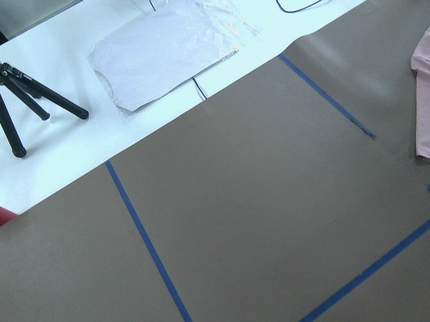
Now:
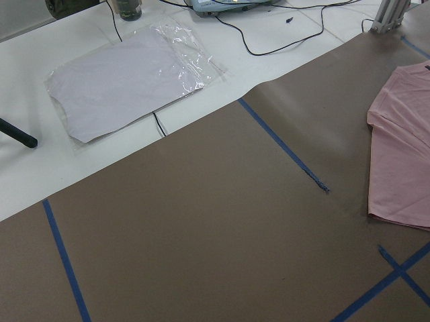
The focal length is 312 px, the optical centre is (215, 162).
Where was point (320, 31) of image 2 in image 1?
out of view
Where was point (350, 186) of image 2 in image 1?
[396, 130]
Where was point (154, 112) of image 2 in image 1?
[193, 77]
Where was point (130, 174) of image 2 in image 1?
[181, 134]
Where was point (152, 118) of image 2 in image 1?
[192, 83]
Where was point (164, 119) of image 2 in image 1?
[204, 83]
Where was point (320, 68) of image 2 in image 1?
[359, 18]
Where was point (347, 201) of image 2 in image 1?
[394, 145]
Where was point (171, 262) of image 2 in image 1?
[228, 209]
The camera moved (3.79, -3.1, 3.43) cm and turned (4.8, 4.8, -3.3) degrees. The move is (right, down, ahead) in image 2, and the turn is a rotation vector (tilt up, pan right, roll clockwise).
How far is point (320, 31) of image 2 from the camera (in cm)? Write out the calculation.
Match in image 1: out of view, so can't triangulate
Depth by eye ≈ 88.6 cm
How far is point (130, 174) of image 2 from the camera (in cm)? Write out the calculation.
Match in image 1: (181, 134)
Lens distortion: small
Without the rotation = (181, 134) rotated by (-4.8, -4.8, 3.3) degrees = (155, 157)
Parallax in x = 155 - 130 = 25 px
Pixels from centre = 155 - 215 = -60 px
Depth = (focal length · move right - pixels from centre · move ahead) / parallax = (312 · 3.79 - (-60) · 3.43) / 25 = (1182.48 - (-205.8)) / 25 = 1388.28 / 25 = 55.5 cm
